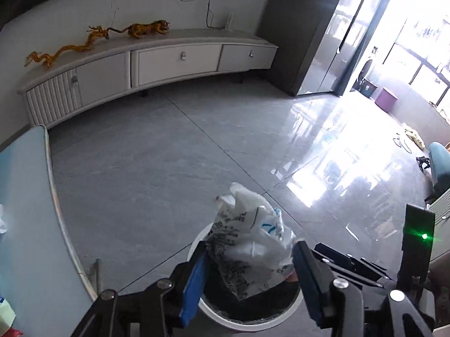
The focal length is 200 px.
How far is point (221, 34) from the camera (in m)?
1.053
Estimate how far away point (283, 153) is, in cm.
106.3
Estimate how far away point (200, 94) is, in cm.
121.4
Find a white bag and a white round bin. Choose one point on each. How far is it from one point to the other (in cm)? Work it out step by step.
White bag: pixel (248, 240), depth ≈ 11.6 cm
White round bin: pixel (238, 327), depth ≈ 29.1 cm
Difference across the image ≈ 20.6 cm
Depth difference = 29.1 - 11.6 = 17.5 cm
Straight-line distance = √(difference across the image² + depth difference²) = √(20.6² + 17.5²) = 27.0 cm
